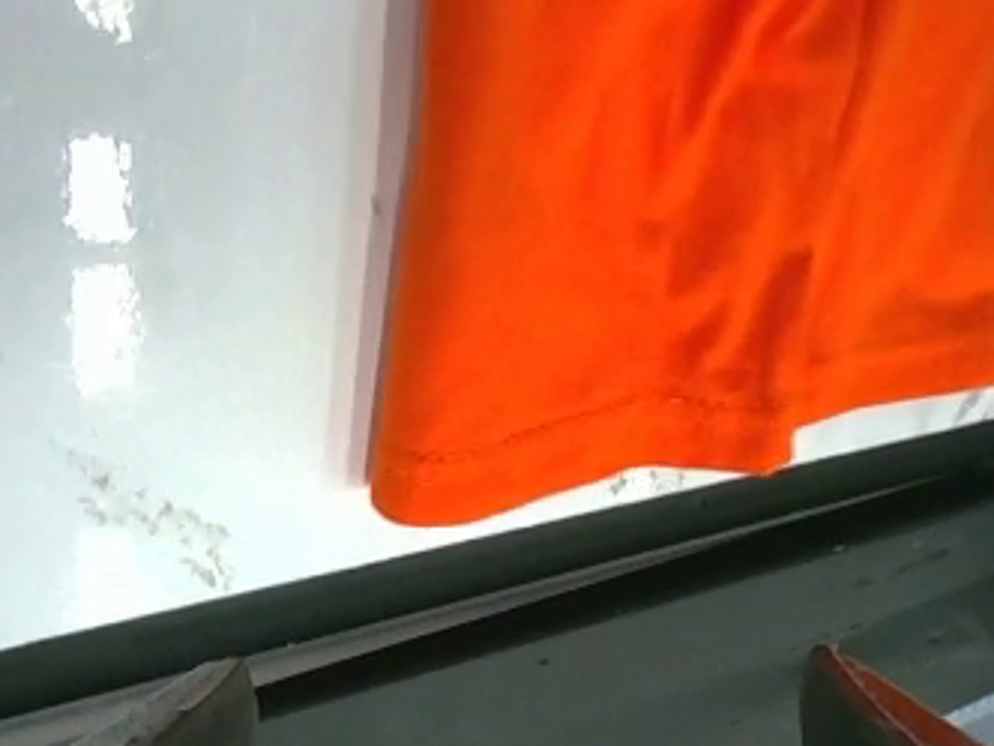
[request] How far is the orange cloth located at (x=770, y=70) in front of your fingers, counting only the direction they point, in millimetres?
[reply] 135 mm
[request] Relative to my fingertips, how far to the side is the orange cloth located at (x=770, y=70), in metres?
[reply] 0.049 m to the right
